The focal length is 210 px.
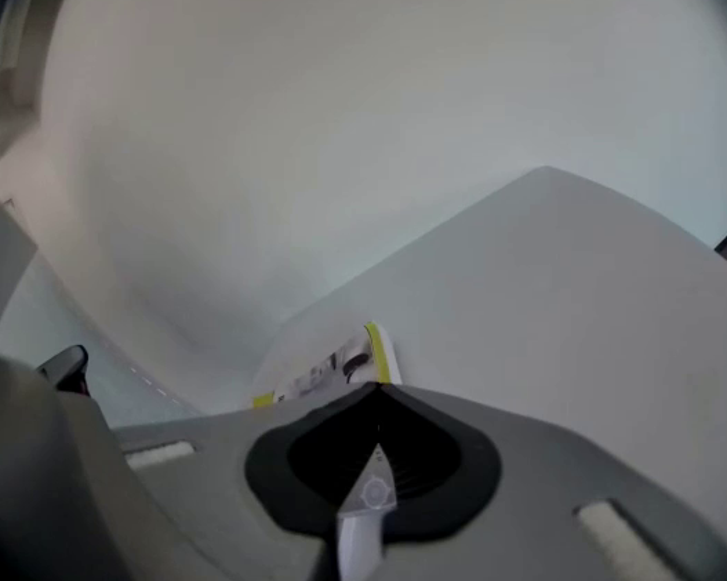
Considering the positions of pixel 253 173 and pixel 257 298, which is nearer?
pixel 253 173

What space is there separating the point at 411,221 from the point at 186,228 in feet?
1.63

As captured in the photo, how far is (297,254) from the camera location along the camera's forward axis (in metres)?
0.44

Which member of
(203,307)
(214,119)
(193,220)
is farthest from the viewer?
(203,307)

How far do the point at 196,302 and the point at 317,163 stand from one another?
46.0 centimetres

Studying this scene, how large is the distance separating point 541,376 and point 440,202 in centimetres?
37.5

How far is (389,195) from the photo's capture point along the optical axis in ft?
1.29

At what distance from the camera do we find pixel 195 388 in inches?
24.79

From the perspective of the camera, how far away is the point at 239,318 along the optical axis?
0.51 metres

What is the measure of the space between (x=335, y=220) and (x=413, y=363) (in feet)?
1.02

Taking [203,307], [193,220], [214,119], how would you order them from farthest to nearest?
[203,307] → [193,220] → [214,119]

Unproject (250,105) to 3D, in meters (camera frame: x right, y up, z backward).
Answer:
(-0.212, 0.334, -0.280)

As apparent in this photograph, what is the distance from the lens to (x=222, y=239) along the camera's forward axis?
1.323ft

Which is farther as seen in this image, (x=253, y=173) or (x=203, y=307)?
(x=203, y=307)

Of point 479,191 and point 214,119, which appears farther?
point 479,191

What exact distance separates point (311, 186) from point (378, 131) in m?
0.17

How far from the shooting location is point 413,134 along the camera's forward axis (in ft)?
1.09

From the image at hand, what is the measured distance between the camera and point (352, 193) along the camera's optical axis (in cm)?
38.6

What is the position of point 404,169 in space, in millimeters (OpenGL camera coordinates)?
(79, 238, -368)

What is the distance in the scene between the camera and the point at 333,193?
1.256 ft

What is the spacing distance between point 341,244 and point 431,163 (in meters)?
0.25

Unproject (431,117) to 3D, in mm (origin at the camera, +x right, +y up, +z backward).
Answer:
(126, 331, -317)

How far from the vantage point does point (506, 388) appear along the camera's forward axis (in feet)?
0.51
